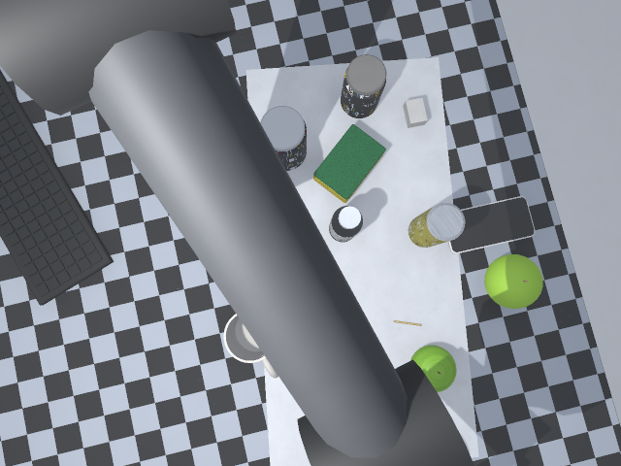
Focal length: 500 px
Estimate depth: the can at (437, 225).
About 68.3cm.

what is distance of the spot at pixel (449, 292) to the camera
About 80.7cm from the camera.

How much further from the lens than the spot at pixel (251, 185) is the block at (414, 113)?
Around 58.8cm, I think.

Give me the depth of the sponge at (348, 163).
Maybe 78.8cm.

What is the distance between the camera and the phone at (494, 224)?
Somewhere near 81.1cm.

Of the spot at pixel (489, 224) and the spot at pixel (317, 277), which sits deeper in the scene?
It's the spot at pixel (489, 224).

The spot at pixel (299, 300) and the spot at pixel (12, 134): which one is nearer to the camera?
The spot at pixel (299, 300), by the look of it.

